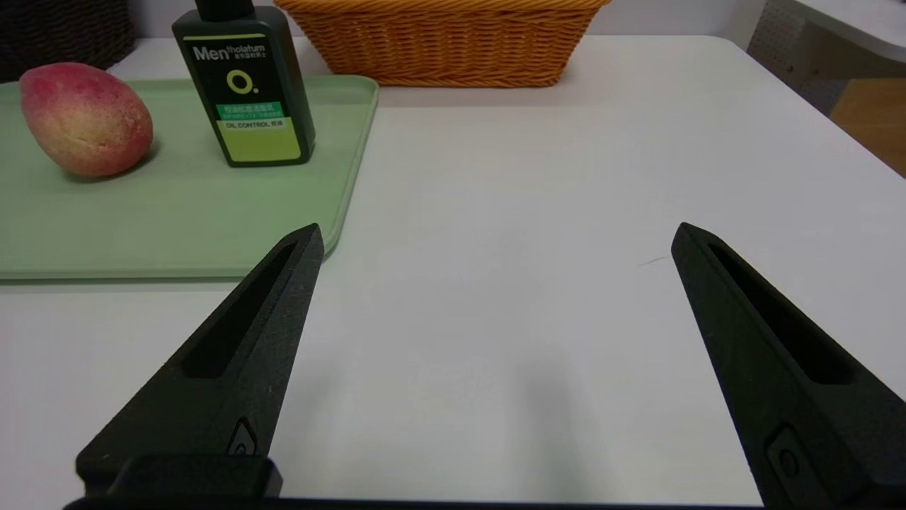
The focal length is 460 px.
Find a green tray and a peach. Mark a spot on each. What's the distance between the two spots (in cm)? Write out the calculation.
Green tray: at (187, 218), depth ~ 30.2 cm
Peach: at (86, 114), depth ~ 30.5 cm
Offset across the image ~ 9.8 cm
Depth offset = 30.5 - 30.2 = 0.3 cm
Total distance = sqrt(offset across the image**2 + depth offset**2) = sqrt(9.8**2 + 0.3**2) = 9.8 cm
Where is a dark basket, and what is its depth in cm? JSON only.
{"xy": [54, 30], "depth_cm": 43.6}
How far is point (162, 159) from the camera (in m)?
0.36
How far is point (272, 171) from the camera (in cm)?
34.4
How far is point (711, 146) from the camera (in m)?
0.37
